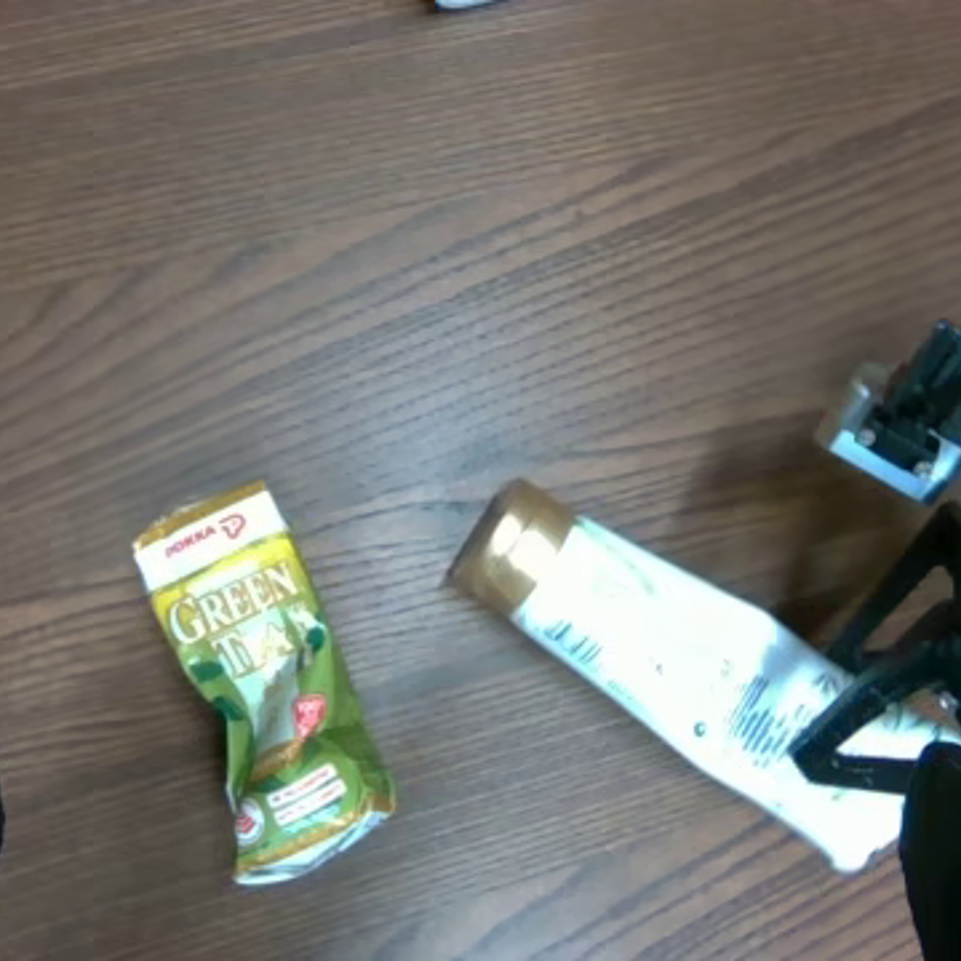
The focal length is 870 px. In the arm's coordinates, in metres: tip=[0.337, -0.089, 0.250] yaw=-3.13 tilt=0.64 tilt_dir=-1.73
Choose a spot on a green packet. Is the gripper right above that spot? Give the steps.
Green packet: pixel (230, 588)
Spot straight below the gripper: (355, 679)
Gap right in the image ≈ -0.045 m
Gap up in the image ≈ 0.032 m
Image right, in the arm's axes = (cos(yaw), sin(yaw)) = (cos(-3.13), sin(-3.13)) = (-1.000, -0.012)
Image up, in the arm's axes = (-sin(yaw), cos(yaw)) = (0.012, -1.000)
Move = gap right × image right + gap up × image up = -0.045 × (-1.000, -0.012) + 0.032 × (0.012, -1.000) = (0.045, -0.031) m
New position = tip + move = (0.337, -0.089) + (0.045, -0.031) = (0.382, -0.120) m
Length of the move = √(0.045² + (-0.031)²) = 0.055 m
Lined up (within 0.02 m)? 0.055 ≥ 0.02, so no
